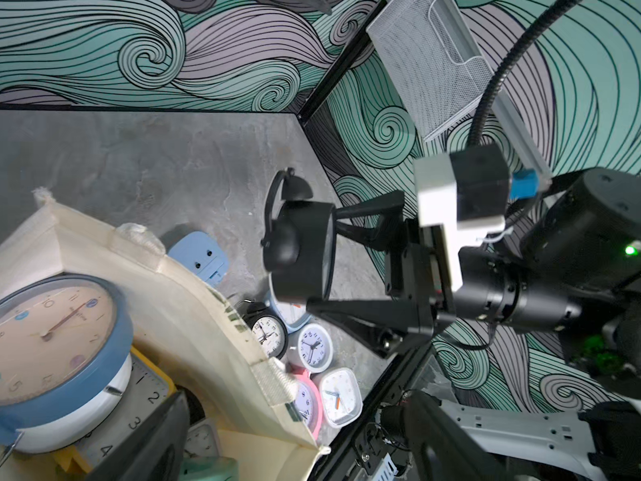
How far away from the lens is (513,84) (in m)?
0.576

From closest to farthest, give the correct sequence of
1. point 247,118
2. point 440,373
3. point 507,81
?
point 507,81 < point 247,118 < point 440,373

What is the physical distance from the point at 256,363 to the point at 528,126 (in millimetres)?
663

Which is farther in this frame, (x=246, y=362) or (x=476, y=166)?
(x=246, y=362)

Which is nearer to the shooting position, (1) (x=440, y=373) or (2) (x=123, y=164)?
(2) (x=123, y=164)

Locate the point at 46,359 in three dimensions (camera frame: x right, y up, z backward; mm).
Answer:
(-229, -93, -203)

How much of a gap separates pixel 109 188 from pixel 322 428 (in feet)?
1.802

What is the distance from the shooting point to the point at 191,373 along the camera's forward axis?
0.328 meters

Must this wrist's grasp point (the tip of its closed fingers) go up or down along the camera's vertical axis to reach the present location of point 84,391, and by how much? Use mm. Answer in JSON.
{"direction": "down", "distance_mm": 66}

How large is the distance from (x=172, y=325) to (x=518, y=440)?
0.487m

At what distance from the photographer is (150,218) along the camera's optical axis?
44.6 cm

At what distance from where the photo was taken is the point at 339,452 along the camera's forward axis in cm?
50.6

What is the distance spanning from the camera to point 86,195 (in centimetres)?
39.7

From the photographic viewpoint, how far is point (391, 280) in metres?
0.269

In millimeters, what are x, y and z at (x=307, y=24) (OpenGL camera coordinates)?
(-33, 450, -607)

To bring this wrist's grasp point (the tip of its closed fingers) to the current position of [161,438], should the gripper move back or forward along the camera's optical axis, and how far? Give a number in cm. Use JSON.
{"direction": "back", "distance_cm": 2.5}

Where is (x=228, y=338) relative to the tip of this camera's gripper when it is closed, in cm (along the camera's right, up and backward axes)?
(-7.7, -3.2, -14.6)

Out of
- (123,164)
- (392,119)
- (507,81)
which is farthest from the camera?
(392,119)

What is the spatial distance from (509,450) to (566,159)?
0.499 meters

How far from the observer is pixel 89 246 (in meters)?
0.196

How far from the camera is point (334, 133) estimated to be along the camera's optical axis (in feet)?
2.778

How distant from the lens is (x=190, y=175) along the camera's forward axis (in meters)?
0.525

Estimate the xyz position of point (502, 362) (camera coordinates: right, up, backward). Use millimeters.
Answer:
(467, -297, -736)

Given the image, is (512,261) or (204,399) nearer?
(512,261)

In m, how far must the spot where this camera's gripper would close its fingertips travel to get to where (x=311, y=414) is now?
0.443

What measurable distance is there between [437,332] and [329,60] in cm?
75.3

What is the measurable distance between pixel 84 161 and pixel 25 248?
12.88 inches
